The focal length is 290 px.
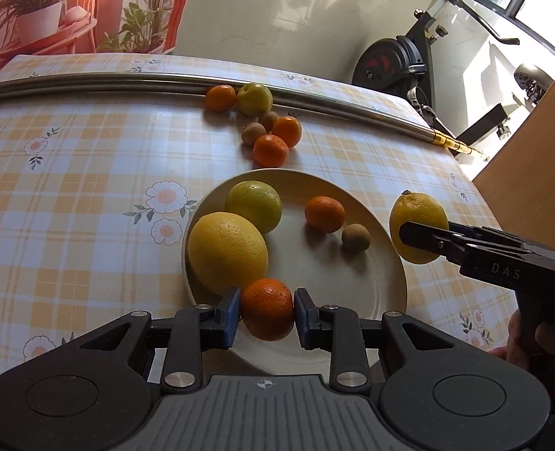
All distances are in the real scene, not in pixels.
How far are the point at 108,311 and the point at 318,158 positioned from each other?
29.0 cm

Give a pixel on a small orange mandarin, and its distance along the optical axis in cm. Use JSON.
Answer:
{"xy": [268, 308], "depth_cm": 12.6}

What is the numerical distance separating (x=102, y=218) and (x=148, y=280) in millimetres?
72

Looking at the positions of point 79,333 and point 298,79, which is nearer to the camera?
point 79,333

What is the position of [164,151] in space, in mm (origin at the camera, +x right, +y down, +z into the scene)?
(-119, -79, 284)

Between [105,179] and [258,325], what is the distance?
8.31 inches

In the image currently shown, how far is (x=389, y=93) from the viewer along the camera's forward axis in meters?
1.148

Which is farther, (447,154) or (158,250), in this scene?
(447,154)

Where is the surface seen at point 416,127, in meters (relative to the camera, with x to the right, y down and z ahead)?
(0.264, -0.185, 0.484)

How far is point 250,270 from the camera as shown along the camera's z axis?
184mm

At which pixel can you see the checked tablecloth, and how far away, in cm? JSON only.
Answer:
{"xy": [76, 180], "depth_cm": 22.8}

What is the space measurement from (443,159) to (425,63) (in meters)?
0.774

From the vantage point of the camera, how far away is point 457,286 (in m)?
0.307

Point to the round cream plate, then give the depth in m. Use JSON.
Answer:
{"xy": [364, 285], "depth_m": 0.257}

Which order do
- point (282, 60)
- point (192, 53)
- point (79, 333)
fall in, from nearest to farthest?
point (79, 333) < point (192, 53) < point (282, 60)

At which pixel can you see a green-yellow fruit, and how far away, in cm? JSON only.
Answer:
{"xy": [254, 99], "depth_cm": 33.7}

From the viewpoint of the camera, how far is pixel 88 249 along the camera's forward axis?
197 mm

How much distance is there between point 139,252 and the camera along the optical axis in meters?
0.213

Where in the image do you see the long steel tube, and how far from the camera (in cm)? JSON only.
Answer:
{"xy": [115, 81], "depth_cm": 30.3}

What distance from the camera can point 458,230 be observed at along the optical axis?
23.1 centimetres

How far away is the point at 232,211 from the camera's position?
0.226 m

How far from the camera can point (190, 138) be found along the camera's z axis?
30.7 centimetres
